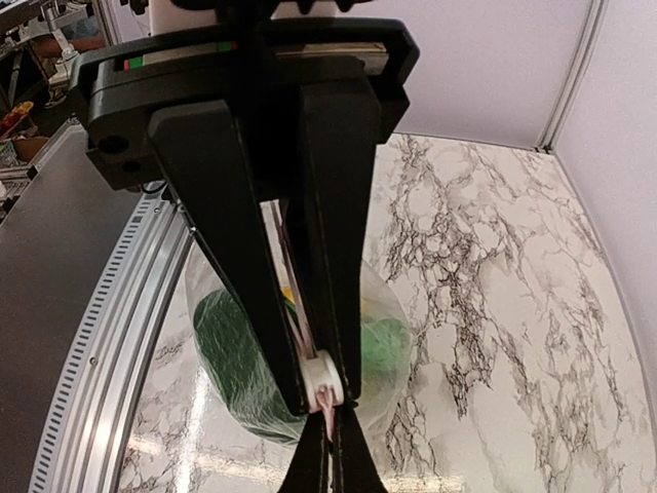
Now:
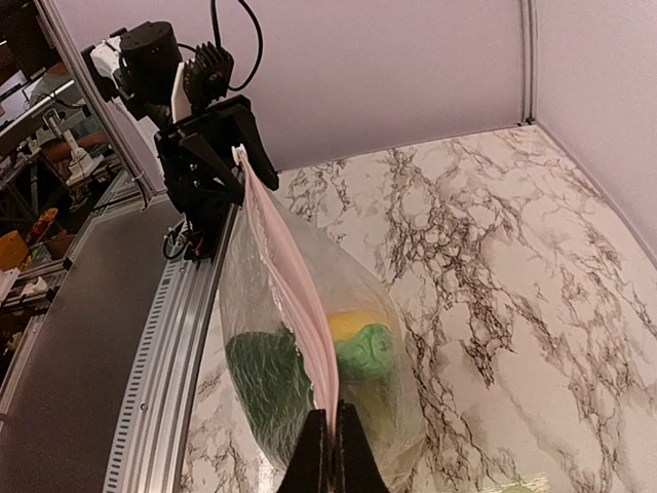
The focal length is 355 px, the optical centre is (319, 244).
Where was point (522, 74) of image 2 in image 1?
[555, 102]
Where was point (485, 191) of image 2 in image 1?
[493, 211]
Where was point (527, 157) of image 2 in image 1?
[539, 187]
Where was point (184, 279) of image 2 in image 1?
[158, 221]
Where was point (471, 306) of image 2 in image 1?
[459, 330]
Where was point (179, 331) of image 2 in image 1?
[143, 280]
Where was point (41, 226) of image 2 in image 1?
[13, 118]
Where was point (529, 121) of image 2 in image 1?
[546, 149]
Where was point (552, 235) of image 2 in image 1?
[548, 277]
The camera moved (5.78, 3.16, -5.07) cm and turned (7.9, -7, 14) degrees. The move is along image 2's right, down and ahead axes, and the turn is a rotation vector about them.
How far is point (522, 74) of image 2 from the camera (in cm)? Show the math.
Same point in image 1: (555, 102)
Lens distortion: too large to triangulate
Depth ≈ 68.0 cm
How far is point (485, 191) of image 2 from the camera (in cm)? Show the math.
Same point in image 1: (493, 211)
Lens distortion: too large to triangulate
Depth ≈ 57.7 cm
